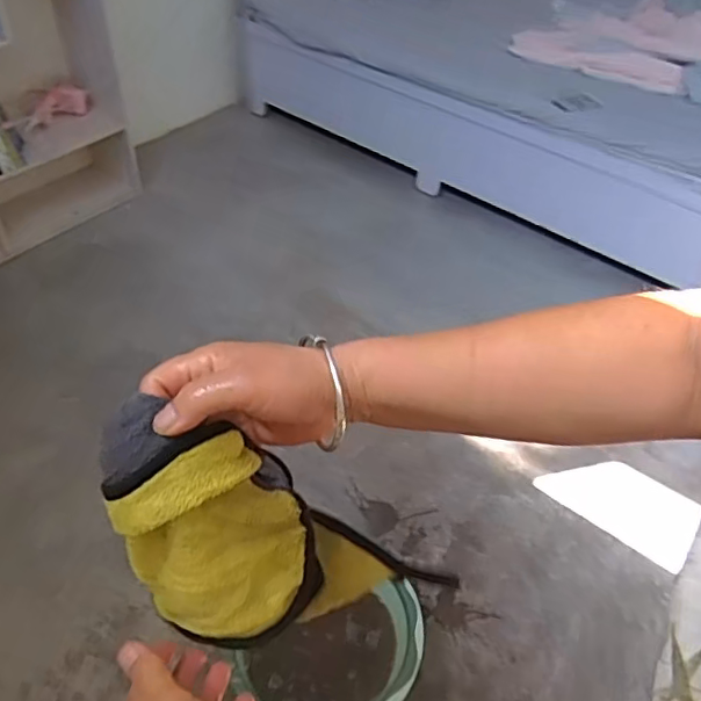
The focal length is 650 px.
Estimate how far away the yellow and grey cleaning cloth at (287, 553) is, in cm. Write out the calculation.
Edge pixels: (136, 394), (410, 579)
Real span ~ 21.3 cm
Span in pixels = sqrt((410 - 136)**2 + (579 - 394)**2) = 331 px
Depth = focal length * real span / span in pixels = 650 * 21.3 / 331 = 41.8 cm
